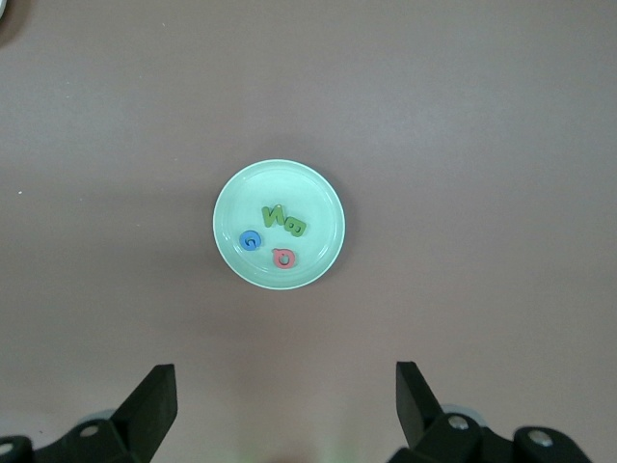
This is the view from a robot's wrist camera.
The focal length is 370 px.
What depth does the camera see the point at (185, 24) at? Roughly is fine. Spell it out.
fifty-three centimetres
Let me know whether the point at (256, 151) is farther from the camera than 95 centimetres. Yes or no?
no
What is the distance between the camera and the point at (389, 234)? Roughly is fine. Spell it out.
fifty-eight centimetres
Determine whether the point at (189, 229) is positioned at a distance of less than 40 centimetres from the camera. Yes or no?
no
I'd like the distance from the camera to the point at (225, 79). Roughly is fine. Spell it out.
fifty-four centimetres
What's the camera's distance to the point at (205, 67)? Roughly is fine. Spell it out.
fifty-four centimetres
